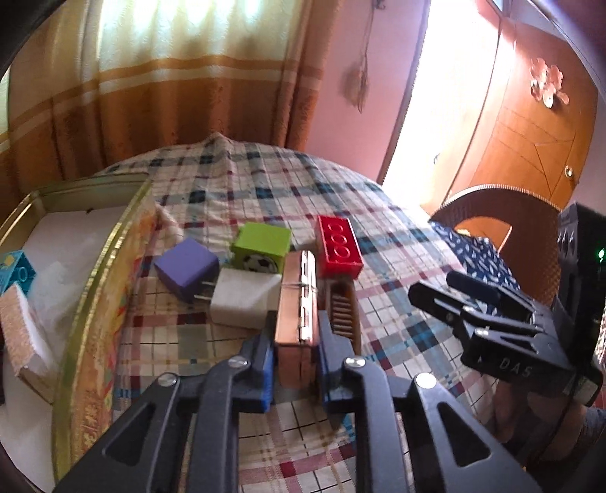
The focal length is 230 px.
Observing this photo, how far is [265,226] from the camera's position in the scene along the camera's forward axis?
0.18m

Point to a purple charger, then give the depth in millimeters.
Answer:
[188,269], 152 millimeters

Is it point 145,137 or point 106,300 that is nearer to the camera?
point 106,300

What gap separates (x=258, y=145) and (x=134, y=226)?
11.53 inches

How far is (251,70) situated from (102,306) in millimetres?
664

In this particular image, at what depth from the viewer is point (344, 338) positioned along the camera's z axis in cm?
9.6

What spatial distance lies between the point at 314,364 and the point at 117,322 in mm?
128

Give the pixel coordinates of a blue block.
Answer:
(15,270)

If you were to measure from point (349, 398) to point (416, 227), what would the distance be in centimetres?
25.0

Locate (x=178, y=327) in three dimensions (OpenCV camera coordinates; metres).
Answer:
(-0.080, 0.046, 0.139)

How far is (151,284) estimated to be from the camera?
6.20 inches

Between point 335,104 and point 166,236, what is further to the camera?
point 335,104

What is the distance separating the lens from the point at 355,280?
19.5cm

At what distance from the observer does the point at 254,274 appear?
0.16 m

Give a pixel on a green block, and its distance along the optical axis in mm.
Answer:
(261,248), 162 mm

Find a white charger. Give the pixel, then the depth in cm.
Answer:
(244, 302), 14.3 cm

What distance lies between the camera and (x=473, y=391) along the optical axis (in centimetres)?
11.7

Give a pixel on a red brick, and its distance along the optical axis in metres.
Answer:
(338,246), 0.194 metres

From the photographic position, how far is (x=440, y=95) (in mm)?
856

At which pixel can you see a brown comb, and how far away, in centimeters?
(343, 309), 15.6 centimeters

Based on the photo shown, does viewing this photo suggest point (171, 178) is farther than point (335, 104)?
No

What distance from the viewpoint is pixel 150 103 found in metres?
0.41

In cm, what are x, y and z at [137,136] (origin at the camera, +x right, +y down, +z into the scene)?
(-44.1, -34.2, 46.5)
